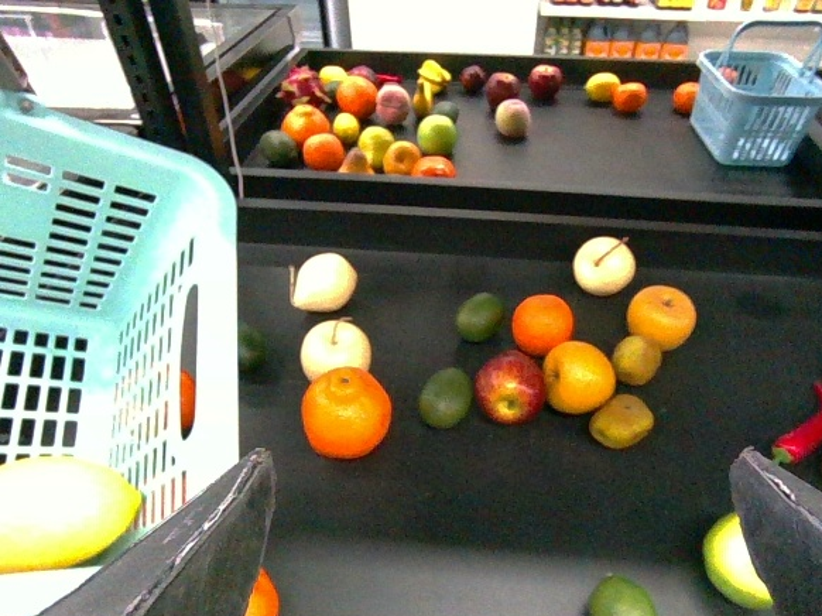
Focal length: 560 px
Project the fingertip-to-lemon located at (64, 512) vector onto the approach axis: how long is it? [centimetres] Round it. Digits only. 17
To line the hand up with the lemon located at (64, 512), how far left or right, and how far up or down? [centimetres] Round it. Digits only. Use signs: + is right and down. -25, 19
